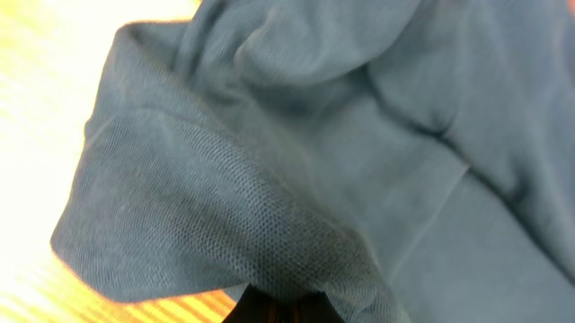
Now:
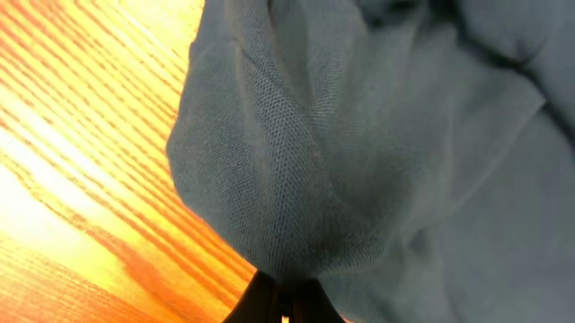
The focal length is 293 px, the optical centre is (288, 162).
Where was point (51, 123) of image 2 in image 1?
out of view
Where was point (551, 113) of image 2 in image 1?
[476, 175]
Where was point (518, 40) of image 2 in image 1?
[433, 114]
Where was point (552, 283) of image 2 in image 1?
out of view
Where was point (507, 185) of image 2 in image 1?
[441, 244]
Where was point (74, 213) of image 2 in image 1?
out of view
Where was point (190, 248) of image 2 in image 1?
out of view
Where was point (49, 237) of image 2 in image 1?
out of view
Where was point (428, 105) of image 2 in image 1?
[355, 172]
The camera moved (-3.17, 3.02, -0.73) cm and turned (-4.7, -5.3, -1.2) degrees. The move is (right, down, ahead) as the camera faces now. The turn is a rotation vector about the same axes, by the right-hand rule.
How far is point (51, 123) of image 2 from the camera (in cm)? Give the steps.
Same point in image 1: out of view, so can't triangulate
Depth by eye ≈ 16.9 cm
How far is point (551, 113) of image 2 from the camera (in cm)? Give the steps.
Same point in image 1: (476, 175)
Lens distortion: small
Without the rotation = (476, 175) rotated by (4.7, 5.3, 1.2) degrees = (517, 155)
Parallax in y = 155 - 113 = 42 px
Pixels from centre = 155 - 162 = -7 px
Depth = (focal length · move down - pixels from centre · move ahead) / parallax = (293 · 3.02 - (-7) · (-0.73)) / 42 = (884.86 - 5.11) / 42 = 879.75 / 42 = 20.9 cm
